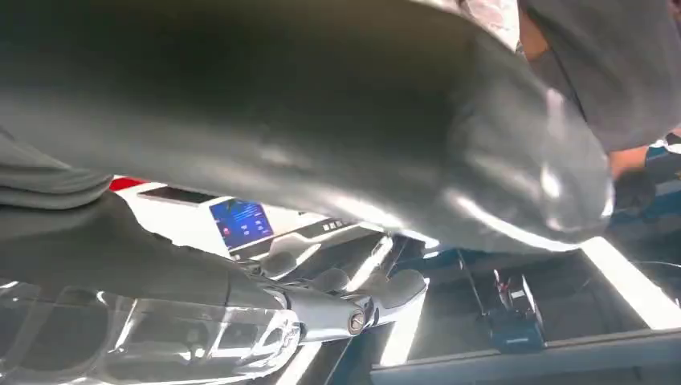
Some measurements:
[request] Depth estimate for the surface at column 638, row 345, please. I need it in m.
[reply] 1.73 metres.
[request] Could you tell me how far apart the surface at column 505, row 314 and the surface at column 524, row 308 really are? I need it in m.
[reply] 0.10 metres.
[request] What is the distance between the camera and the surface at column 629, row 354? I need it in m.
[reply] 1.75 metres.
